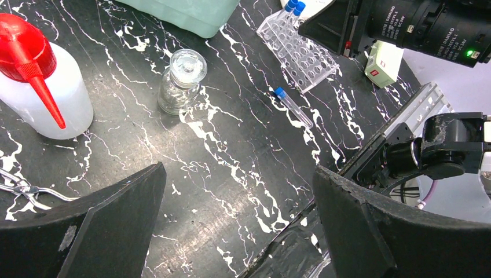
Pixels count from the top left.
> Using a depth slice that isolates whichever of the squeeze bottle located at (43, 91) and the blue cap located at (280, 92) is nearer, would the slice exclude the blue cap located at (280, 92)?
yes
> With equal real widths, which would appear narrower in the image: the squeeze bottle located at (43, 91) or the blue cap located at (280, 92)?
the blue cap
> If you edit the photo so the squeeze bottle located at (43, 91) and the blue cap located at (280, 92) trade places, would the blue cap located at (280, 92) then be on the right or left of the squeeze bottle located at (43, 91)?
left
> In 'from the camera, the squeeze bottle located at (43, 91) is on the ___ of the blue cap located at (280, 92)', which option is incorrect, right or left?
right
